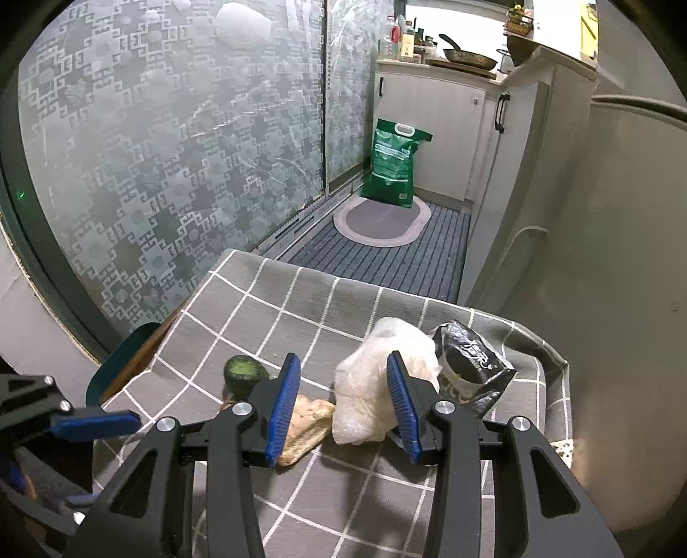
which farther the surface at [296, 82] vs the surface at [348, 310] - the surface at [296, 82]
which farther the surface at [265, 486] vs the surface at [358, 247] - the surface at [358, 247]
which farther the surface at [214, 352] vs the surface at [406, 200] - the surface at [406, 200]
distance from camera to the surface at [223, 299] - 19 centimeters
